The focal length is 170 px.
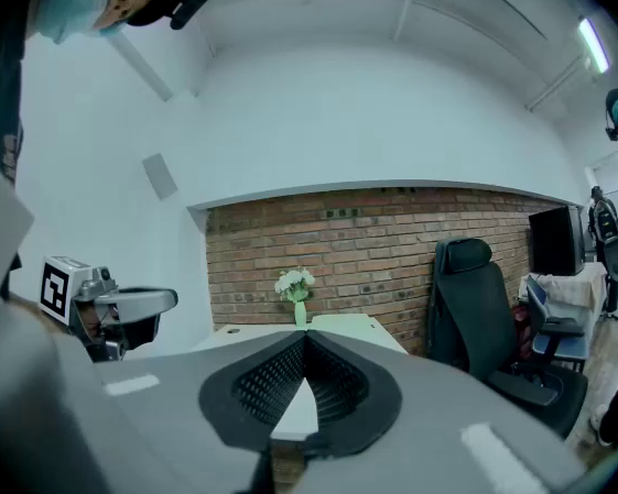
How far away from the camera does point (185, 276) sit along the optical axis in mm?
717

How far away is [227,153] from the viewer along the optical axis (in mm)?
756

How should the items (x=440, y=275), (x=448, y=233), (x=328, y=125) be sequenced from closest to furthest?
(x=440, y=275) < (x=328, y=125) < (x=448, y=233)

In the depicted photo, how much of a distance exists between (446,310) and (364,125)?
3.281 ft

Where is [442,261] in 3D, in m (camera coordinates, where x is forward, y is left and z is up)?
(0.679, -0.643, -0.066)

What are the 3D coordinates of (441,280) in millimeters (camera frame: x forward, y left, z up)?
(637, -603, -148)

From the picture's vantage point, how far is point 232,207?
35.41 inches

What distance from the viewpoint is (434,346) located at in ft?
2.260

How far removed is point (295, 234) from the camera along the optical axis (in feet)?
2.839

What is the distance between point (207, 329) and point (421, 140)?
5.254 feet

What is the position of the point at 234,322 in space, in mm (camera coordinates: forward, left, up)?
(830, 417, -424)

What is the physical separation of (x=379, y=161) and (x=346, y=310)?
769 mm

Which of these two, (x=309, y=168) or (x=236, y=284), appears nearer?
(x=309, y=168)

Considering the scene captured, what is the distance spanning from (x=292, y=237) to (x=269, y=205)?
0.224 meters

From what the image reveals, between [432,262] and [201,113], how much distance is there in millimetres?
1673

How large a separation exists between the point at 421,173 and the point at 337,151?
0.443 metres

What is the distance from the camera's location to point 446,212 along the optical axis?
2.747 feet

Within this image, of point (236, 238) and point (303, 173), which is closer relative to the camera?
point (303, 173)

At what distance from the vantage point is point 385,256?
83.1 cm

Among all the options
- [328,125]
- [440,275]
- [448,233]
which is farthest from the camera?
[448,233]

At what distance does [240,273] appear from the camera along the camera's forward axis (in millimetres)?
858

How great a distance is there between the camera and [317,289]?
0.830m
